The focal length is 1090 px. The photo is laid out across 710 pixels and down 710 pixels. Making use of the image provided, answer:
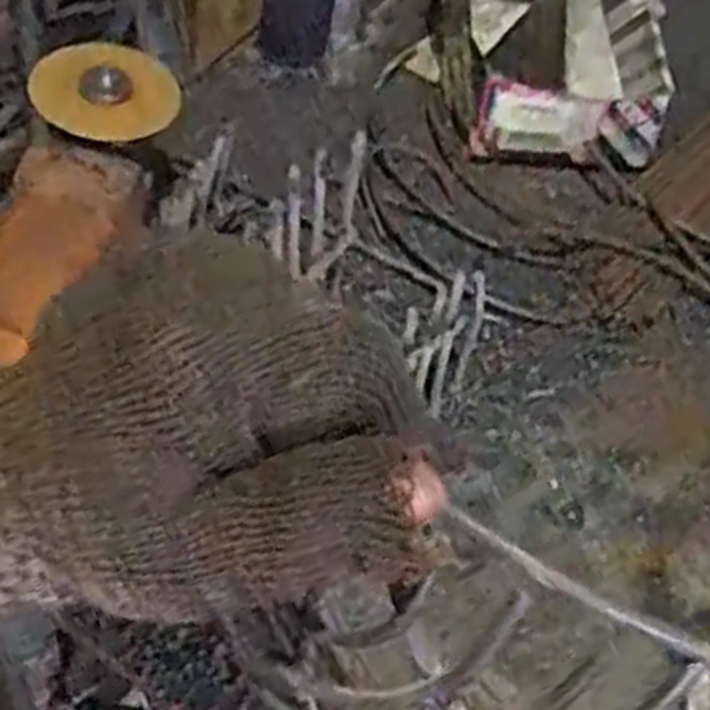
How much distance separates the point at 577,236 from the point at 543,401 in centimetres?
13.1

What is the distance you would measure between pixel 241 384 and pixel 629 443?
0.449 meters

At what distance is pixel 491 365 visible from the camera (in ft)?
2.147

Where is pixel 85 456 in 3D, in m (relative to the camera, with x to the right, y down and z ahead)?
(-0.060, 0.023, 0.240)

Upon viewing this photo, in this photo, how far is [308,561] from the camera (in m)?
0.231

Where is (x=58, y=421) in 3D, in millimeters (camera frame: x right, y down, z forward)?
(-68, 15, 247)

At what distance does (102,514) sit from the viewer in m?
0.239

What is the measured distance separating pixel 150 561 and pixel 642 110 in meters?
0.584

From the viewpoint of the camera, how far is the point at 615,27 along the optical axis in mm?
858

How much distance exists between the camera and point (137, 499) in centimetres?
23.6

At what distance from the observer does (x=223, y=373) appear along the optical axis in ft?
0.765

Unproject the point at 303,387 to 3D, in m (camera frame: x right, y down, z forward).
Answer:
(-0.011, 0.007, 0.234)

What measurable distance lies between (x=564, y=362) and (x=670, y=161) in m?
0.197

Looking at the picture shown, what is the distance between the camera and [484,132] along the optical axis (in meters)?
0.759

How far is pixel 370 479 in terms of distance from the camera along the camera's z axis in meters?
0.226

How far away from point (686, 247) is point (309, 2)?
317 millimetres

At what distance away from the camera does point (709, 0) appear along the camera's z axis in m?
0.929
